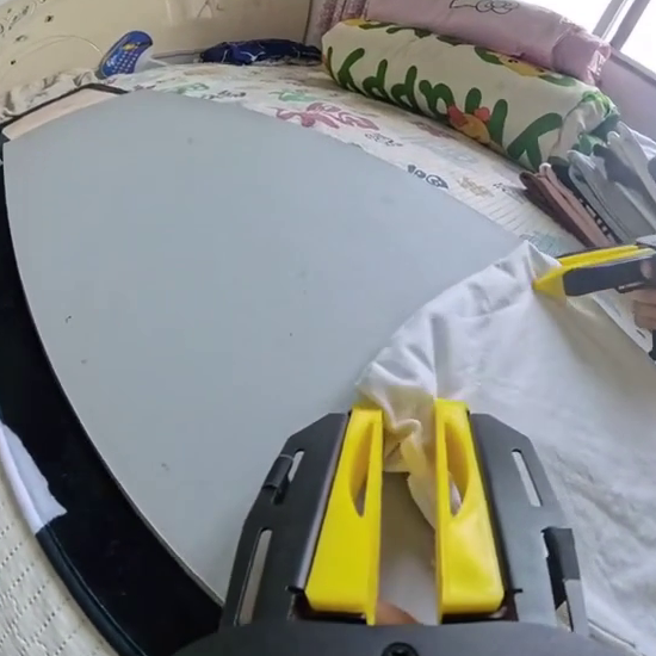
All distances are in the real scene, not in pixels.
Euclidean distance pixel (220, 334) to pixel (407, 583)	29.4 cm
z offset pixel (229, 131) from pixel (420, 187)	13.7 cm
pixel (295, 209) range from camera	55.6 cm
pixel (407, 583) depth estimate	19.9 cm
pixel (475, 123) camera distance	139.1 cm
